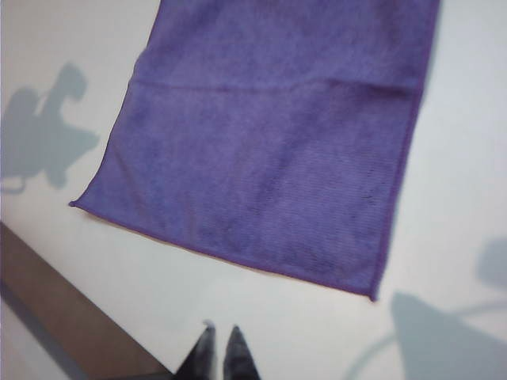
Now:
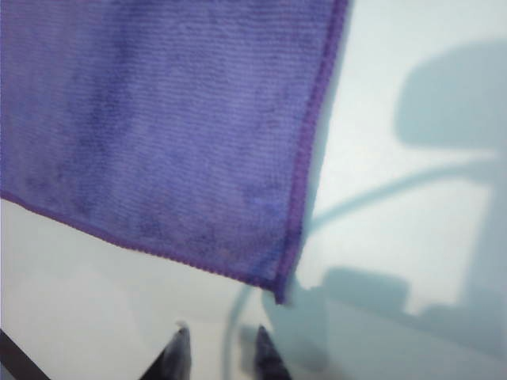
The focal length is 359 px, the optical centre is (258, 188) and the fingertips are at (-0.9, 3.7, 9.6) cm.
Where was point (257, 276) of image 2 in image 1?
[358, 287]
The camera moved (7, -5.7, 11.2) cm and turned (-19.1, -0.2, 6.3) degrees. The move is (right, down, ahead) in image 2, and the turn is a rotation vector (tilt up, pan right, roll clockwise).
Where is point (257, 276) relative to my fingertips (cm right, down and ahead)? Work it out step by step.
Same point in image 1: (358, 287)
Lens distortion: small
With the camera's turn undone = (358, 287) rotated by (19.1, 0.2, -6.3) degrees = (360, 154)
Shift in y = 154 - 276 = -122 px
Pixels from centre = 154 - 188 = -34 px
Depth = (focal length * move down - pixels from centre * move ahead) / shift = (359 * (-5.7) - (-34) * 11.2) / (-122) = (-2046.3 - (-380.8)) / (-122) = -1665.5 / (-122) = 13.7 cm
Right of the camera = (x - centre x) * depth / focal length = (257 - 258) * 13.7 / 359 = 0.0 cm
Down from the camera = (y - centre y) * depth / focal length = (276 - 188) * 13.7 / 359 = 3.4 cm
Offset = (right, down, depth) - fingertips = (0.0, 3.4, 13.7) - (-0.9, 3.7, 9.6) = (0.9, -0.3, 4.1) cm
If I closed now, would that point be between the fingertips? no
